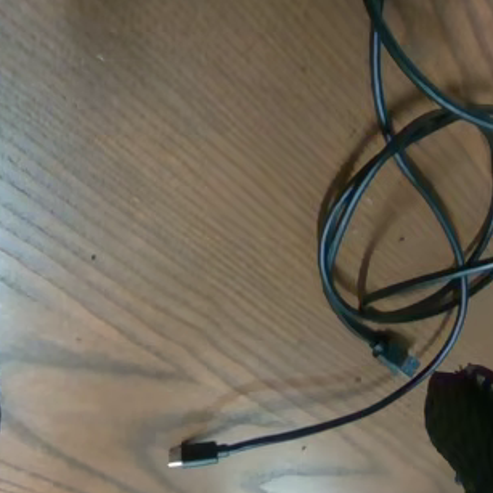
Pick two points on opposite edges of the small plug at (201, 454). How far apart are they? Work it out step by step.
Physical size ≈ 3.4 cm
Edges: (169, 454), (227, 454)
Size in the image = 227 - 169 = 58 px
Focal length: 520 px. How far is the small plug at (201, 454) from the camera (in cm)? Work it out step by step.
Depth = focal length · physical size / size in the image = 520 · 3.4 / 58 = 30.5 cm
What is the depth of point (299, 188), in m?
0.241
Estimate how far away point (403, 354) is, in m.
0.312
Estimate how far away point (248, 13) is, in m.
0.198
